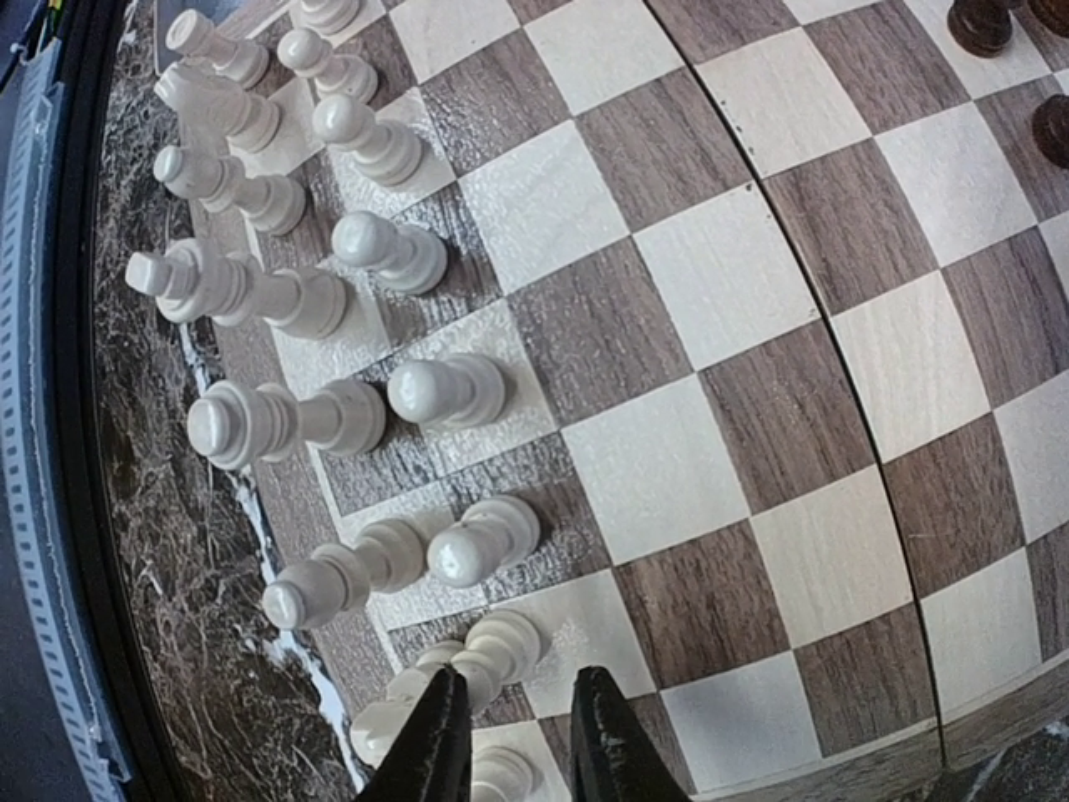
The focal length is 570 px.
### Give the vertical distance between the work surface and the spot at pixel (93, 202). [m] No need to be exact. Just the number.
0.00

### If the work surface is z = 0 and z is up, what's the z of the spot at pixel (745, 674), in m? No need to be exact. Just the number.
0.03

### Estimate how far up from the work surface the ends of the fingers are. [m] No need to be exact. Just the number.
0.05

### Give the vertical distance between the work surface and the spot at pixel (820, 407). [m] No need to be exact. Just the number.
0.03

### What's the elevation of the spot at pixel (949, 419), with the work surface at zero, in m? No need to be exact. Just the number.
0.03

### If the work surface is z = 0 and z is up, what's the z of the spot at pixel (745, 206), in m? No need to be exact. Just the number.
0.03

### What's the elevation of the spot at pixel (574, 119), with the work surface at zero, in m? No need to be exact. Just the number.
0.03

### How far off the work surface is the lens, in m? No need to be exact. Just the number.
0.14

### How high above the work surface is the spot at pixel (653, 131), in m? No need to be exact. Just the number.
0.03

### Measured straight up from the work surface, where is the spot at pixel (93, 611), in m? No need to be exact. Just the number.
0.00

